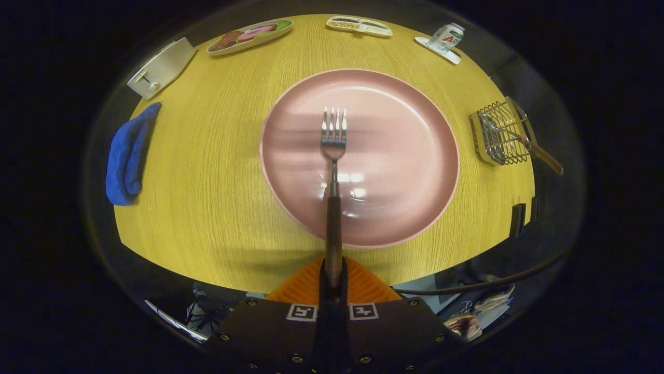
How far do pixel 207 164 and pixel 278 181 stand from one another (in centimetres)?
9.8

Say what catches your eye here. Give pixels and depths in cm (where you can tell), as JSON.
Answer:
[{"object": "wire holder", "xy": [498, 136]}, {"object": "fork", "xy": [334, 156], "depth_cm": 15.6}]

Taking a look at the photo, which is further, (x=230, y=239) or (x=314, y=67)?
(x=314, y=67)

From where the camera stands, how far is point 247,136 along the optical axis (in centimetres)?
15.4

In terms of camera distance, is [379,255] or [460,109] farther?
[460,109]

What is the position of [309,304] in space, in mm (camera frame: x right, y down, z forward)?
(-15, 74, 72)

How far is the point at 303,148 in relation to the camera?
153 mm

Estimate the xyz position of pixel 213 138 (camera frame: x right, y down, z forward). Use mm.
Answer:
(-145, -69, 148)

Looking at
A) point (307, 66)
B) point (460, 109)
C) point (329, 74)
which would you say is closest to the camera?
point (329, 74)

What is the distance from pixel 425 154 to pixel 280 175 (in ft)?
0.519

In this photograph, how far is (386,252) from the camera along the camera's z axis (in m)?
0.163

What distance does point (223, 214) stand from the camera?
0.146 meters

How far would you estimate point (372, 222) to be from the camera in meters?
0.156

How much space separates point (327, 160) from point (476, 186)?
0.228 meters

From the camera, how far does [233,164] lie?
0.150 metres

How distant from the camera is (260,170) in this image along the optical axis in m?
0.154

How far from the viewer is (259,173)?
154 mm

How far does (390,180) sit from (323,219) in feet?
0.266
